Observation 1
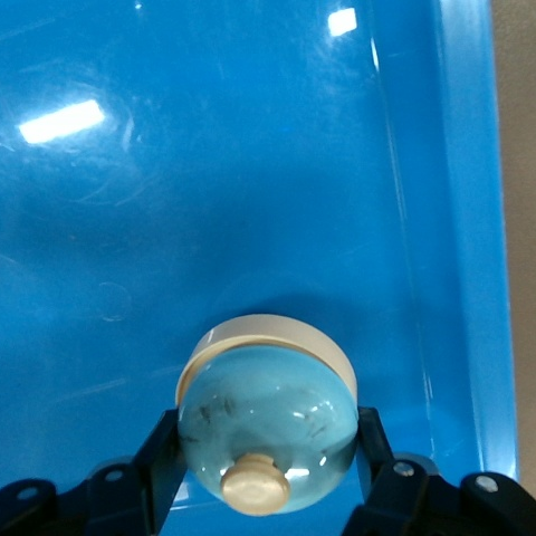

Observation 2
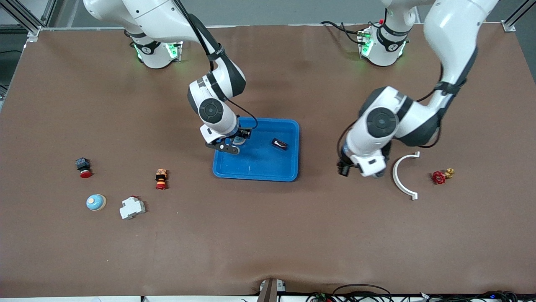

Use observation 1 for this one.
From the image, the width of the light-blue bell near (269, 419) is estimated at 5.5 cm.
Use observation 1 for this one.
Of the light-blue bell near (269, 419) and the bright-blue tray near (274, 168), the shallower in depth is the light-blue bell.
